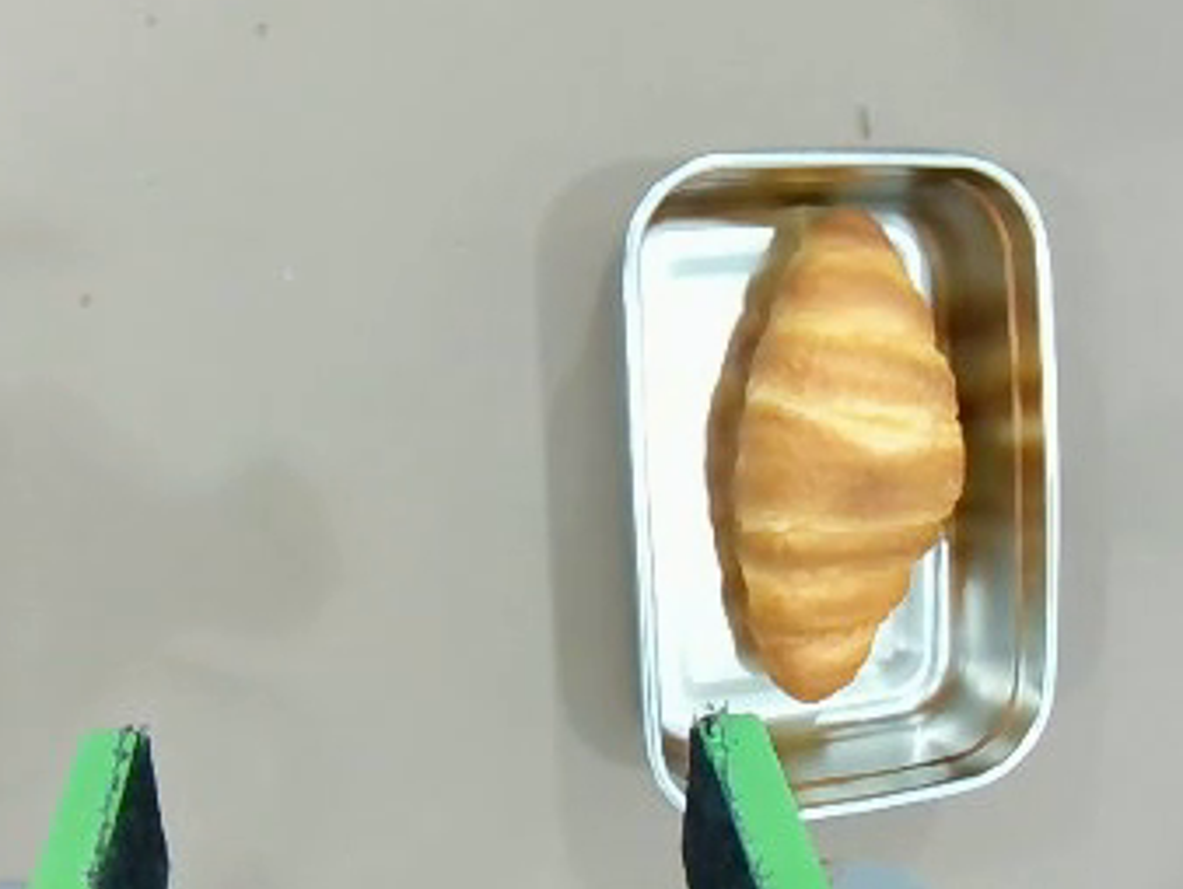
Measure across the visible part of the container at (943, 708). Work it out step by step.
Real size ≈ 19.7 cm
Edge pixels: (831, 155), (855, 809)
Apparent size = √((855 - 831)² + (809 - 155)²) = 654 px
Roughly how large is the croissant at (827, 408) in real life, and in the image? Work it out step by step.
Real size ≈ 13.7 cm
Edge pixels: (804, 217), (860, 665)
Apparent size = √((860 - 804)² + (665 - 217)²) = 451 px
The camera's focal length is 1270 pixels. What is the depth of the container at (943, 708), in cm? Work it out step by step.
Depth = focal length × real size / apparent size = 1270 × 19.7 / 654 = 38.3 cm
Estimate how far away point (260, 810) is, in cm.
37.8
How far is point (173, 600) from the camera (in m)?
0.369
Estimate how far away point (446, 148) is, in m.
0.369
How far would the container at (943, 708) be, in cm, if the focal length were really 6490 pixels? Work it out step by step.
Depth = focal length × real size / apparent size = 6490 × 19.7 / 654 = 195.5 cm
